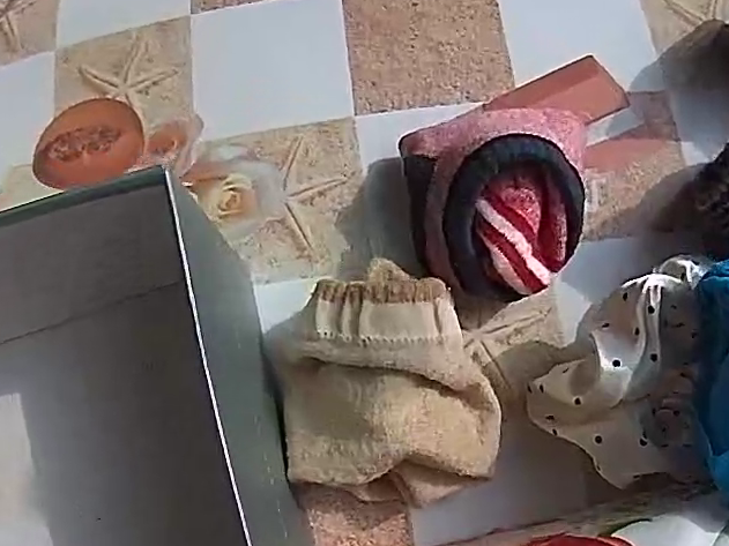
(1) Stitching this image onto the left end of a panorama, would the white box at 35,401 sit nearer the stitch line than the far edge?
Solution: No
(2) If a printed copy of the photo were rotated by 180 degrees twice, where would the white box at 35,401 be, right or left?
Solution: Left
